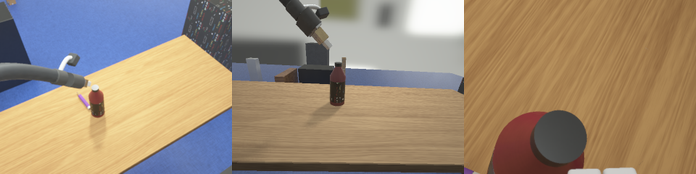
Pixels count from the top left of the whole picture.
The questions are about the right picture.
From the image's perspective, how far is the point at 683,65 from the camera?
0.456 m

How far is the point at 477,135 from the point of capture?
0.321 m

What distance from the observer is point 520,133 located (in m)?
0.190

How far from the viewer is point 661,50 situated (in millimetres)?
453

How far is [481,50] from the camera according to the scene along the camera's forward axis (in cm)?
36.2

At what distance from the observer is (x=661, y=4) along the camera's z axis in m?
0.490
